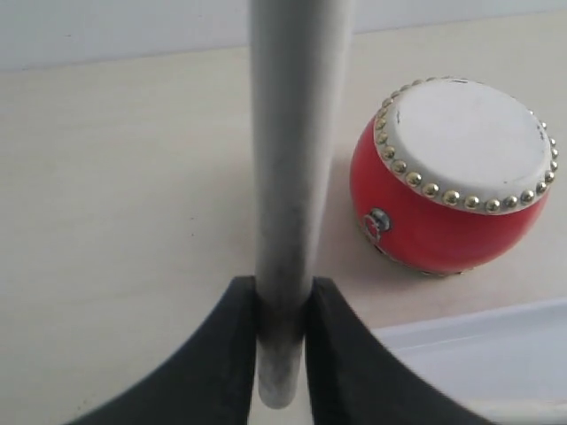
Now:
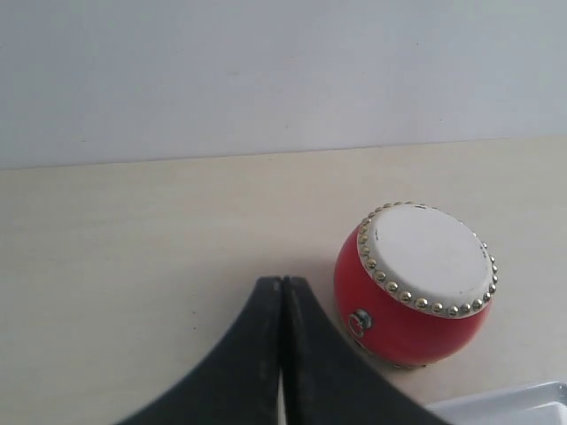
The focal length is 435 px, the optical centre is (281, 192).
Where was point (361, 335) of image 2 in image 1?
[377, 238]
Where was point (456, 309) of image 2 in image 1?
[498, 203]
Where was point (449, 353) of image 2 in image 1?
[489, 258]
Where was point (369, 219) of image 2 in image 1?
[392, 99]
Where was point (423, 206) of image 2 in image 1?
[464, 80]
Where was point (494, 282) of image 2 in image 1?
[553, 169]
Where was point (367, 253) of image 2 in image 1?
[384, 140]
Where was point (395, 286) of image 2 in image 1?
[418, 178]
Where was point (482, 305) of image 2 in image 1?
[534, 197]
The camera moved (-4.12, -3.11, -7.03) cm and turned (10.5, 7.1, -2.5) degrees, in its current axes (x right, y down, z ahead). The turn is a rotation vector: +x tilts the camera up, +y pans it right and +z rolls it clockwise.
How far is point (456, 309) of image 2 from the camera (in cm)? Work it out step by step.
In image 1: (498, 203)
Lens distortion: small
Corrected for the turn = (498, 203) rotated by (-10.5, -7.1, 2.5) degrees = (436, 290)
Shift in x = 436 − 456 = -20 px
Pixels from centre = 436 − 281 = 155 px
Depth = (focal length × move right − pixels from centre × move ahead) ÷ shift = (435 × (-4.12) − 155 × (-7.03)) ÷ (-20) = (-1792.2 − (-1089.65)) ÷ (-20) = -702.55 ÷ (-20) = 35.1 cm
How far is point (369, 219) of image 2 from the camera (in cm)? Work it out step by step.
In image 1: (392, 99)
Lens distortion: small
Corrected for the turn = (392, 99) rotated by (-10.5, -7.1, 2.5) degrees = (336, 185)
Shift in y = 185 − 219 = -34 px
Pixels from centre = 185 − 192 = -7 px
Depth = (focal length × move down − pixels from centre × move ahead) ÷ shift = (435 × (-3.11) − (-7) × (-7.03)) ÷ (-34) = (-1352.85 − 49.21) ÷ (-34) = -1402.06 ÷ (-34) = 41.2 cm
